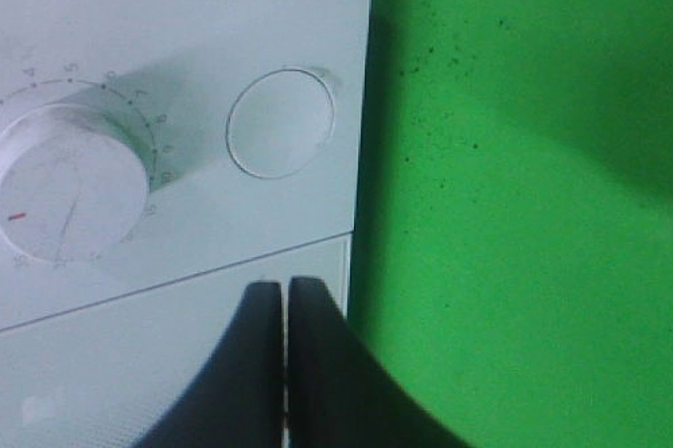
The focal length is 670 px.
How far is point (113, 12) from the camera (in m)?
0.16
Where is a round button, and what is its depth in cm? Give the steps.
Location: (280, 123)
Edge pixels: (242, 168), (317, 76)
Apparent size = sqrt((317 - 242)^2 + (168 - 76)^2) = 119 px
Real size ≈ 3.5 cm
Depth = focal length * real size / apparent size = 670 * 3.5 / 119 = 19.7 cm
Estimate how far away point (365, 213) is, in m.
0.25
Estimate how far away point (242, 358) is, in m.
0.09
